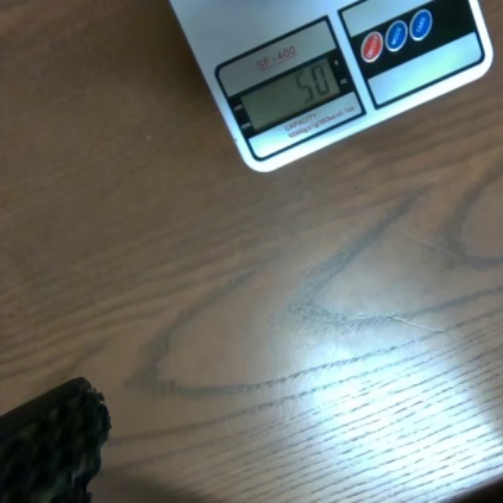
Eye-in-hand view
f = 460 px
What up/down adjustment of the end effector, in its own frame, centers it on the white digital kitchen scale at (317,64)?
5.5 centimetres up
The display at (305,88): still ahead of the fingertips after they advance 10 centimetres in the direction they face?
Yep
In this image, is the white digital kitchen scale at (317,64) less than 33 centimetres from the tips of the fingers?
Yep
